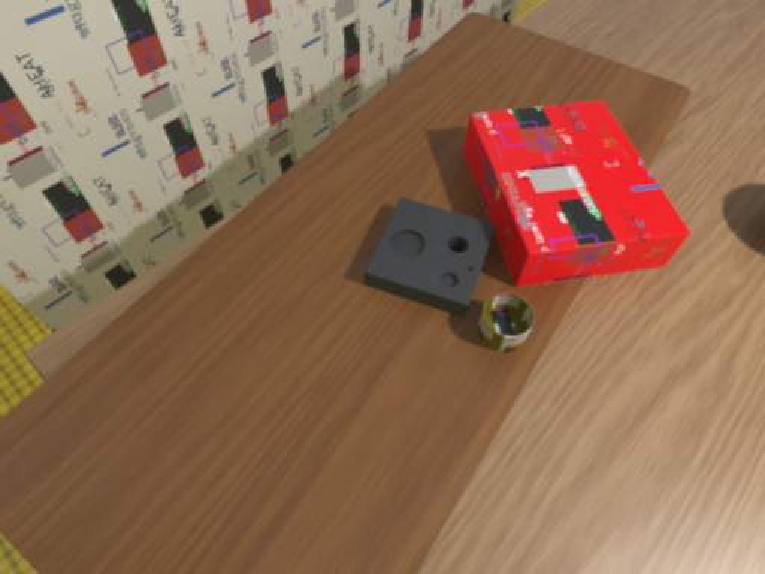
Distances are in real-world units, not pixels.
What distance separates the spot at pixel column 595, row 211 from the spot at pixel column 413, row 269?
5.9 in
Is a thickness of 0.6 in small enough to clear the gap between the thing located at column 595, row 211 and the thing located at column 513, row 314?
yes
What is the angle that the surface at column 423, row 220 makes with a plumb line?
90 degrees
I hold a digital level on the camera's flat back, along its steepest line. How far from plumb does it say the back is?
56 degrees
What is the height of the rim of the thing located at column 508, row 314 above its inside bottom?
0.8 in
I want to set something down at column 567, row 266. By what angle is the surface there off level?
90 degrees
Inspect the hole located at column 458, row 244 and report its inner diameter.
0.7 in
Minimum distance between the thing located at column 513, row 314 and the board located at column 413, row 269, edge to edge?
0.4 in
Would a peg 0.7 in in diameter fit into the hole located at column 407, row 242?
yes
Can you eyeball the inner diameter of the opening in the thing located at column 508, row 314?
1.4 in
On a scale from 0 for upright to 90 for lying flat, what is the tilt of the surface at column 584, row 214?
90 degrees
